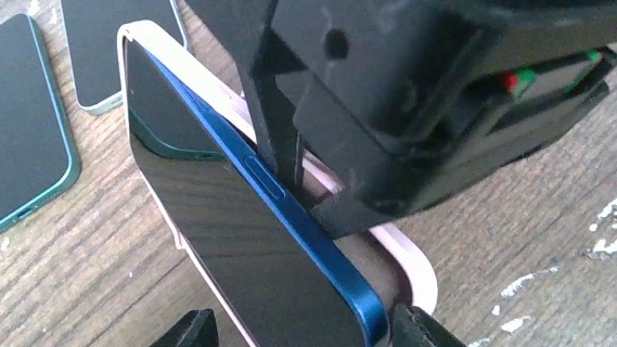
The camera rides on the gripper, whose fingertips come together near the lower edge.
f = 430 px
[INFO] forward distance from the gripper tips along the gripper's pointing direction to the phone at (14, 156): 14.3 centimetres
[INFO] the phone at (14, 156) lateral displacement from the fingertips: Left 15.9 centimetres
